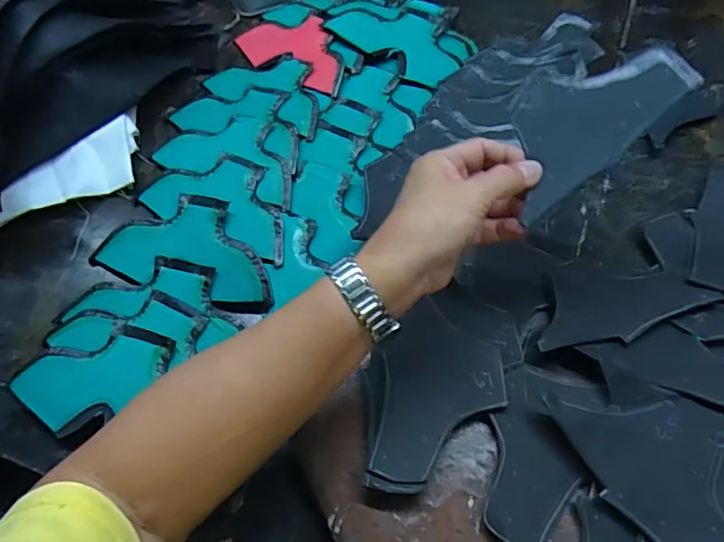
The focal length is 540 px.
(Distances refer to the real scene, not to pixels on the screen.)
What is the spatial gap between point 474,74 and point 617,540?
1.390 ft

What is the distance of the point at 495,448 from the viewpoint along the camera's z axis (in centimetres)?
35.3

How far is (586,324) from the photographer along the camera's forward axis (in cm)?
39.6

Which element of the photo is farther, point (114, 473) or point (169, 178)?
point (169, 178)

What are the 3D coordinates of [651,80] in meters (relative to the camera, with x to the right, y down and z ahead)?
(0.188, -0.124, 0.352)

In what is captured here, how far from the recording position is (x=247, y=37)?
24.48 inches

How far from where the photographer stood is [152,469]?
0.272 m

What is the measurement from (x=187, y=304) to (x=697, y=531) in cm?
37.5

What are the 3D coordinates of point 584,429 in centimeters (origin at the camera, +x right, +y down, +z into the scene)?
(14.0, 10.0, 33.7)

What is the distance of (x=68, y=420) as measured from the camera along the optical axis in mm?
390

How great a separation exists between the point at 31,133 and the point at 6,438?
0.267m

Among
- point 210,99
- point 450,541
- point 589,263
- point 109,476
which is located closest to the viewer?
point 109,476

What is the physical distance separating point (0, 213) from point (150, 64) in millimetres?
209

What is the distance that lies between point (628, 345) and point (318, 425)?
0.229m

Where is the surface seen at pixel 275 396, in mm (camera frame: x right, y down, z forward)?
(-48, 70, 297)

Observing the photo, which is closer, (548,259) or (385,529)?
(385,529)

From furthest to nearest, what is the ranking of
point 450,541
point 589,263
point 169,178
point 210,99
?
point 210,99, point 169,178, point 589,263, point 450,541

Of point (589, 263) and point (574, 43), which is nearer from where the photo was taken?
point (589, 263)

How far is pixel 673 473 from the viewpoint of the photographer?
32.6cm

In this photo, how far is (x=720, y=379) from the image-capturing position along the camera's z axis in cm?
36.0

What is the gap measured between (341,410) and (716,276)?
0.990 ft

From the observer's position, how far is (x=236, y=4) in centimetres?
65.4

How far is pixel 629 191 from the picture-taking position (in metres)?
0.484
